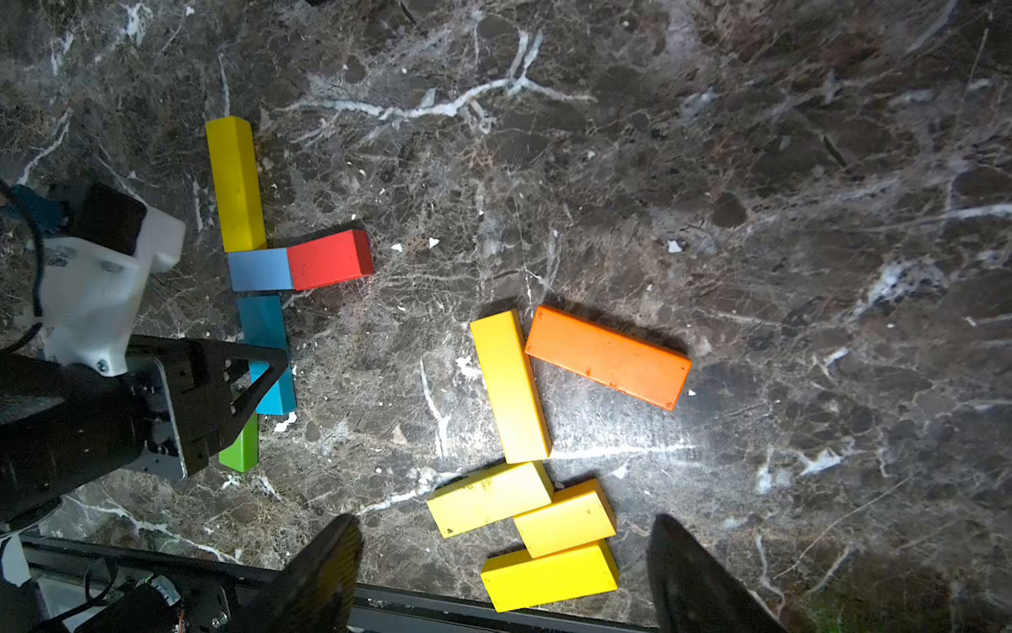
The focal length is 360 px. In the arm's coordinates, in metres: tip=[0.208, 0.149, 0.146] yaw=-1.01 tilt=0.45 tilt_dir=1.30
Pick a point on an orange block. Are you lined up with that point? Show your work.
Orange block: pixel (608, 356)
Going straight down, the gripper lands at: (570, 378)
Offset right in the picture ≈ 0.022 m
Offset up in the picture ≈ 0.018 m
Picture right, in the arm's axes = (cos(yaw), sin(yaw)) = (cos(-1.01), sin(-1.01)) = (0.532, -0.847)
Picture up, in the arm's axes = (-sin(yaw), cos(yaw)) = (0.847, 0.532)
Move = offset right × picture right + offset up × picture up = 0.022 × (0.532, -0.847) + 0.018 × (0.847, 0.532) = (0.027, -0.009) m
Goal = tip + move = (0.208, 0.149) + (0.027, -0.009) = (0.235, 0.140) m
Distance to move = √(0.027² + (-0.009)²) = 0.028 m
Lined up (within 0.02 m)? 0.028 ≥ 0.02, so no
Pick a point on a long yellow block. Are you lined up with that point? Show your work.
Long yellow block: pixel (509, 383)
Going straight down, the gripper lands at: (570, 378)
Offset right in the picture ≈ -0.036 m
Offset up in the picture ≈ -0.002 m
Picture right, in the arm's axes = (cos(yaw), sin(yaw)) = (cos(-1.01), sin(-1.01)) = (0.532, -0.847)
Picture up, in the arm's axes = (-sin(yaw), cos(yaw)) = (0.847, 0.532)
Move = offset right × picture right + offset up × picture up = -0.036 × (0.532, -0.847) + (-0.002) × (0.847, 0.532) = (-0.021, 0.029) m
Goal = tip + move = (0.208, 0.149) + (-0.021, 0.029) = (0.187, 0.178) m
Distance to move = √((-0.021)² + 0.029²) = 0.036 m
Lined up (within 0.02 m)? 0.036 ≥ 0.02, so no
